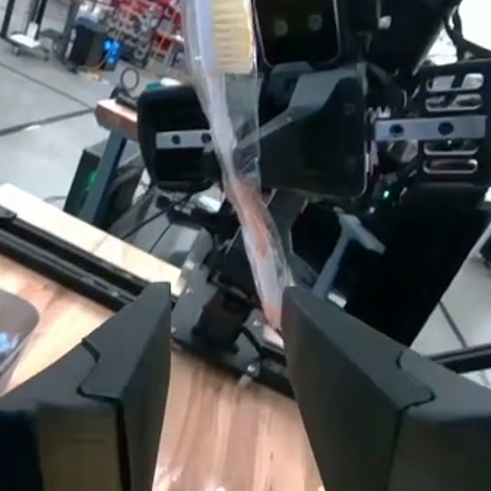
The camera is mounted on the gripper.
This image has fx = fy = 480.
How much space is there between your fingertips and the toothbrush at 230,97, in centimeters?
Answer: 7.3
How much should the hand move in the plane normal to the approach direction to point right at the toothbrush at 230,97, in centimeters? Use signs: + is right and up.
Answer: 0.4, 4.4
